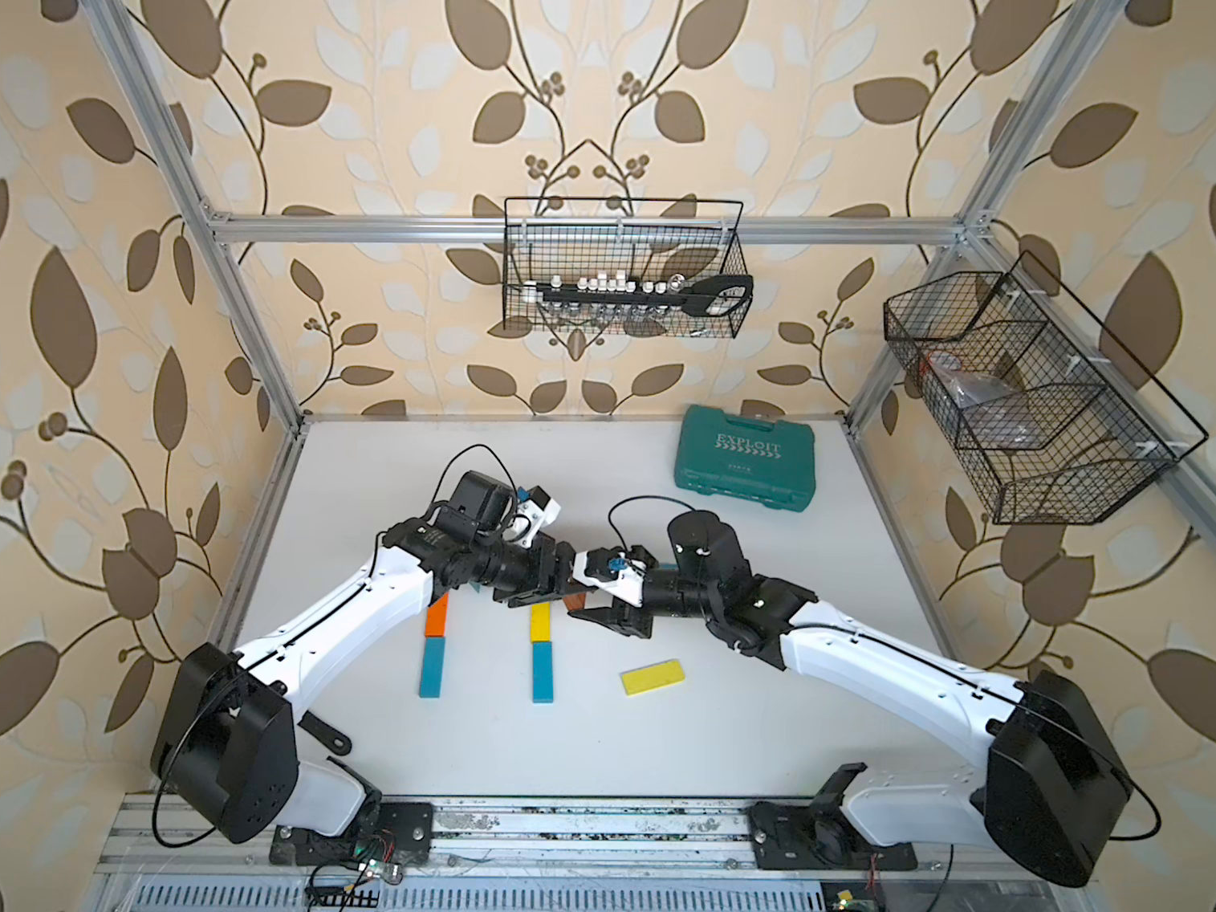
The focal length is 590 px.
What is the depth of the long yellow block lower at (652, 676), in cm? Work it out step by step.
Actual span ≈ 9.6 cm
Edge pixels: (621, 685), (682, 668)
Span in pixels = √((682 − 621)² + (685 − 668)²) = 63 px
Distance from the camera = focal length × actual span / span in pixels = 590 × 9.6 / 63 = 89.9 cm
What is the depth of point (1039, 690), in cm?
44.2
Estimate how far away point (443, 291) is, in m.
1.041
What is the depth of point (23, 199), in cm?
63.7
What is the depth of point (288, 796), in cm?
46.6
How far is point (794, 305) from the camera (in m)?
1.054
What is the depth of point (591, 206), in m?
0.923
